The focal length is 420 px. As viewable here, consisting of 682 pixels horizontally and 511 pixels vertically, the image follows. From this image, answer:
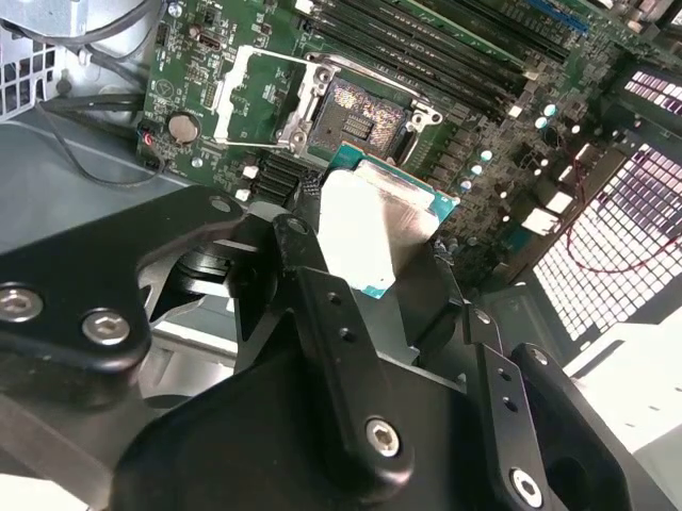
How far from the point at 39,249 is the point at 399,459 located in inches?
2.57

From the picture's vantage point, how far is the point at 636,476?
3.39 inches

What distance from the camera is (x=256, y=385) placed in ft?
0.226

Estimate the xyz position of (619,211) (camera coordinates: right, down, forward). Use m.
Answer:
(0.177, -0.027, 0.264)

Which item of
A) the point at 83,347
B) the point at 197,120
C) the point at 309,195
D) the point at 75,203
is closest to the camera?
the point at 83,347

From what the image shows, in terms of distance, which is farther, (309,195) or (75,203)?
(75,203)

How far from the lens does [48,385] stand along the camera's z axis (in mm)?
55

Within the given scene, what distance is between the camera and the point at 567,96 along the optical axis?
283 millimetres

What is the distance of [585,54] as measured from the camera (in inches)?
10.56

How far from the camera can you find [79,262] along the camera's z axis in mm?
69

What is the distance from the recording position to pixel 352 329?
0.263ft

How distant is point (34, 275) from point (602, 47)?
323mm

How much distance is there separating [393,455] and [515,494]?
2.0 centimetres

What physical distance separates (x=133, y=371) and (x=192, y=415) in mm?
11

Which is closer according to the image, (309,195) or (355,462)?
(355,462)

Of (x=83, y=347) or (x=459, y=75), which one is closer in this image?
(x=83, y=347)

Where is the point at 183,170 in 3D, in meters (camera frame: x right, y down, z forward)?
(-0.118, -0.063, 0.322)

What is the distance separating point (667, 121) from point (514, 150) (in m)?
0.092

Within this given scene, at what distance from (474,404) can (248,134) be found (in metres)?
0.265

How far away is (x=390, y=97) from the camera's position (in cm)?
28.6

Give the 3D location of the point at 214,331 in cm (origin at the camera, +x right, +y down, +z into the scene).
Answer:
(-6.4, 4.0, 21.9)

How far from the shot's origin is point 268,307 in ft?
0.335

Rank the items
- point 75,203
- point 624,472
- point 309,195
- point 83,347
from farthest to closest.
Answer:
point 75,203 > point 309,195 > point 624,472 > point 83,347
